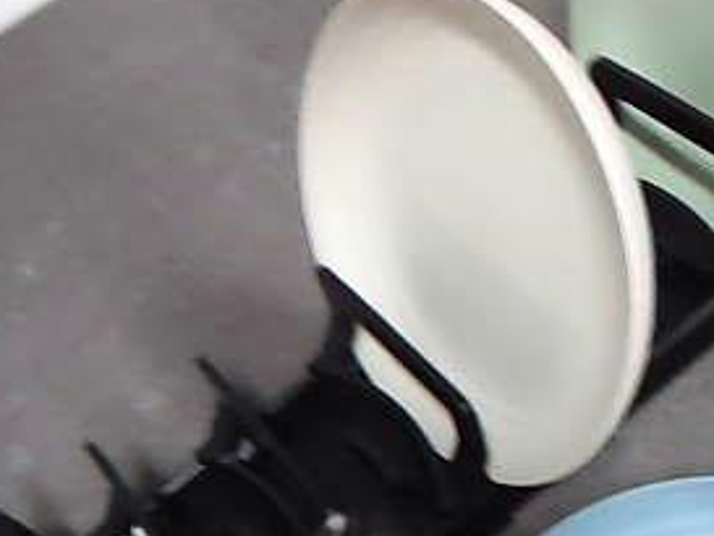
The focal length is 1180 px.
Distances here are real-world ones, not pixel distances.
How far does point <333, 249> sit from point <273, 103>?
=> 19.9 cm
How far does point <676, 3> sit from point <409, 317>?
=> 18.3 cm
How far does point <247, 27> sit from point <694, 335>?
=> 37.2 cm
What is the distance between the camera and point <409, 317>?
=> 50.5 cm
